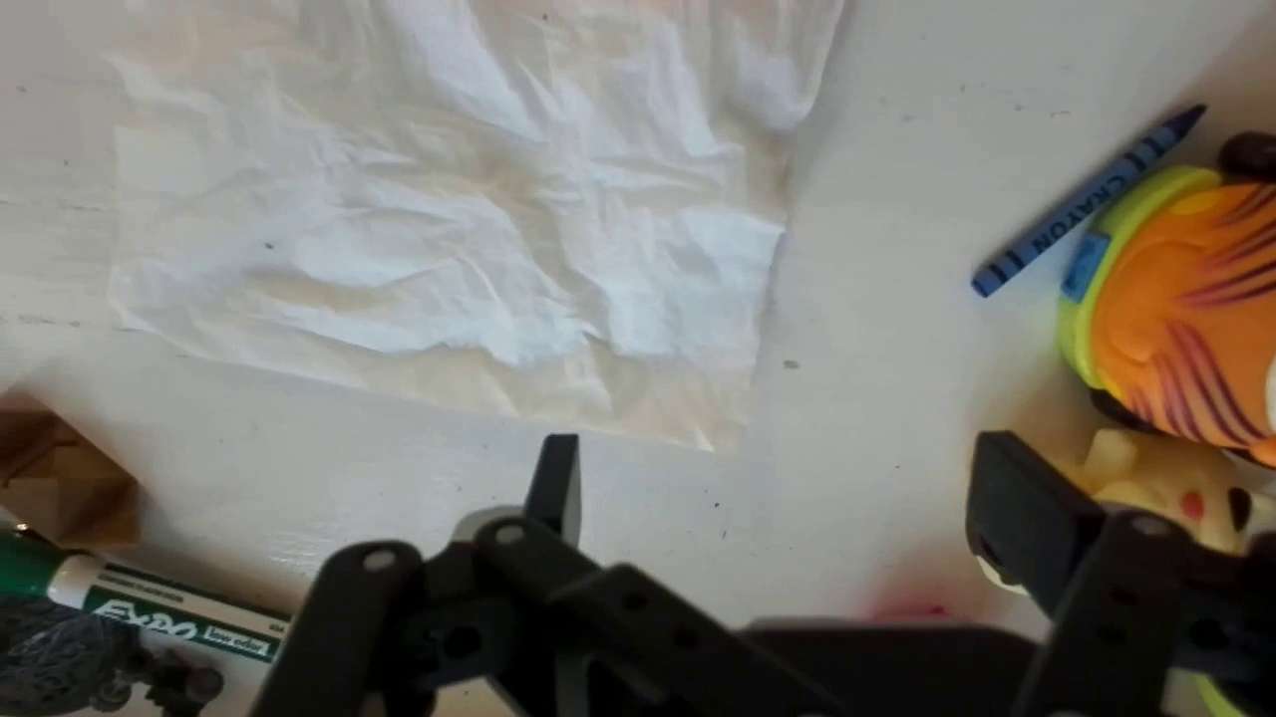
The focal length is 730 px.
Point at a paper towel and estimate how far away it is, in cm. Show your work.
Pixel: (478, 229)
Opposite edges: (120, 225), (785, 225)
Size in the image = 785 - 120 = 665 px
True size: about 20.6 cm
Distance = focal length * true size / size in the image = 730 * 20.6 / 665 = 22.6 cm
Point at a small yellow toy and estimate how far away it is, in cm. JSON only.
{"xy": [1155, 478], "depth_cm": 25.3}
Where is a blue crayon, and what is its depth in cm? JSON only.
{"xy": [1081, 208], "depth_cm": 23.9}
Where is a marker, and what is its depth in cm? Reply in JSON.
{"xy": [184, 608], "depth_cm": 26.4}
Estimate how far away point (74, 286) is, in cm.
23.2
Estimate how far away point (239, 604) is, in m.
0.276
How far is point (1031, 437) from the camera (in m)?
0.282
